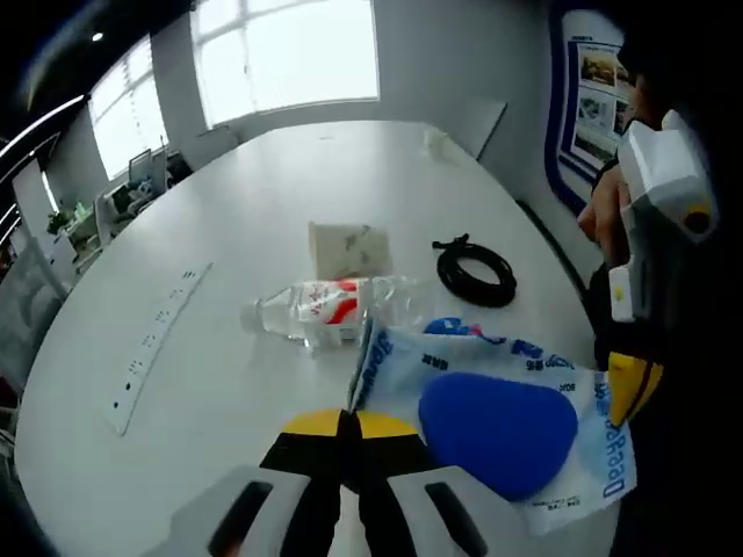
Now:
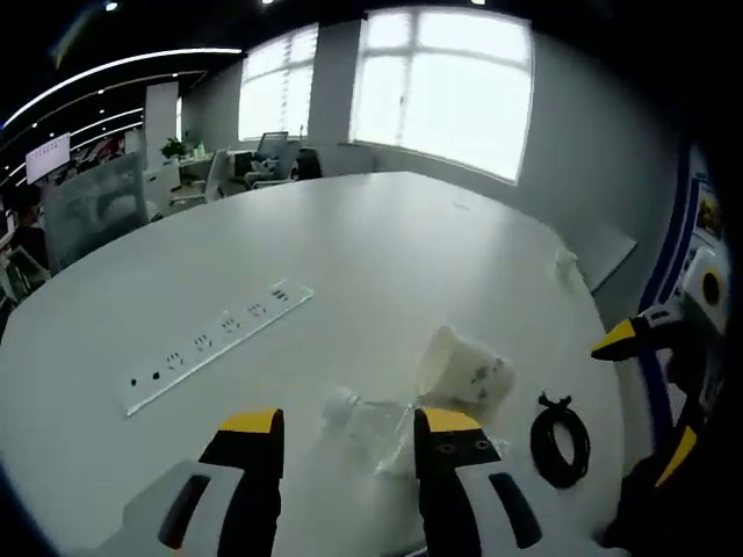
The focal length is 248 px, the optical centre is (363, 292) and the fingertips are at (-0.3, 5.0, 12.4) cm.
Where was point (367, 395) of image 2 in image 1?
[266, 295]
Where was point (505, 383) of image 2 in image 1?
[381, 241]
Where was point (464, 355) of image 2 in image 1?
[328, 232]
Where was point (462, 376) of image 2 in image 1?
[334, 248]
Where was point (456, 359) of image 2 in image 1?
[321, 237]
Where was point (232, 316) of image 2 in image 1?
[160, 308]
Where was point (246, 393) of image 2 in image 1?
[193, 359]
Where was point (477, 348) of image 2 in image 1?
[341, 224]
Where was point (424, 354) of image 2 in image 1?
[310, 254]
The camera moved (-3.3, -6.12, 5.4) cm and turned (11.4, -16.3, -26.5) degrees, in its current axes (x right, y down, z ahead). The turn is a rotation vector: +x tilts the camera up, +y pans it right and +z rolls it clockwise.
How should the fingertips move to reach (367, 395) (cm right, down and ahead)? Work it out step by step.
Match in image 1: (266, 295)
Lens distortion: too large to triangulate
Depth by eye ≈ 22.2 cm
Right of the camera ≈ 0.4 cm
Down from the camera ≈ 9.8 cm
From the fingertips = (right, down, depth) - fingertips = (0.4, 9.8, 22.2) - (-0.3, 5.0, 12.4) = (0.7, 4.8, 9.8) cm
Between the fingers? no
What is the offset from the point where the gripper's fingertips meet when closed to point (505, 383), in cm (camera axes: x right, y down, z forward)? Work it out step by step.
Match in image 1: (381, 241)
Lens distortion: too large to triangulate
Depth by eye ≈ 19.3 cm
Right of the camera ≈ 13.4 cm
Down from the camera ≈ 8.5 cm
From the fingertips = (right, down, depth) - fingertips = (13.4, 8.5, 19.3) - (-0.3, 5.0, 12.4) = (13.7, 3.5, 6.9) cm
Between the fingers? no
